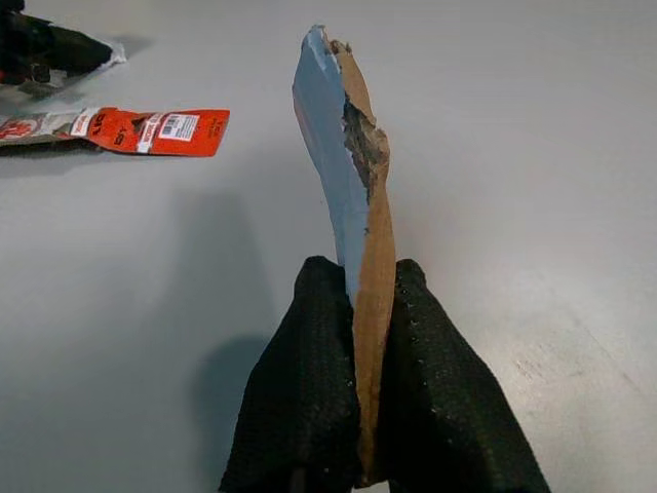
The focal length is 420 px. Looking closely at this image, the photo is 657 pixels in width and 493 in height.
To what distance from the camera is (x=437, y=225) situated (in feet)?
0.633

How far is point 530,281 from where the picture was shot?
169 mm

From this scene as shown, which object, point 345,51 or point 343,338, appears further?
point 345,51

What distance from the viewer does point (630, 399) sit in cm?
13.6

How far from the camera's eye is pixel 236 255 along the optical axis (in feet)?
0.621

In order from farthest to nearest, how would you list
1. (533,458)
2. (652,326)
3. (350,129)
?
(652,326) > (350,129) > (533,458)

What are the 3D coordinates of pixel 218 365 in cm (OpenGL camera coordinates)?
(-4.0, -4.5, -15.3)

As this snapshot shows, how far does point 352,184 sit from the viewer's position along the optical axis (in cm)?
7.8

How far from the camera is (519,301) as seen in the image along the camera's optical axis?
163 mm

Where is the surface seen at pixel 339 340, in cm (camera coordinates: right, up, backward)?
(0.2, -1.5, -6.3)

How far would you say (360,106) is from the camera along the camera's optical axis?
8.1cm

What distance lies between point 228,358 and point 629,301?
0.156 m

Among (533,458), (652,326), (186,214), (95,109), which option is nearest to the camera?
(533,458)

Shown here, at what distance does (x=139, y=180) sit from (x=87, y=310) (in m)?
0.086

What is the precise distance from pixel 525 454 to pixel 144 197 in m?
0.213

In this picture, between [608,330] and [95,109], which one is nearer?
[608,330]

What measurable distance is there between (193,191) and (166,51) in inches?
7.68

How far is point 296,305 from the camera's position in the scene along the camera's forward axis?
73mm

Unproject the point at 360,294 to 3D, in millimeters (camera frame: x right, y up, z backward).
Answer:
(5, -8, -65)

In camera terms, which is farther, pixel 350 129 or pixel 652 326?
pixel 652 326

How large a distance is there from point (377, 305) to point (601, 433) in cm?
11.3

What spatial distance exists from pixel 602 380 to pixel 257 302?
128 mm

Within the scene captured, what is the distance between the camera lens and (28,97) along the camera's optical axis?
1.000ft
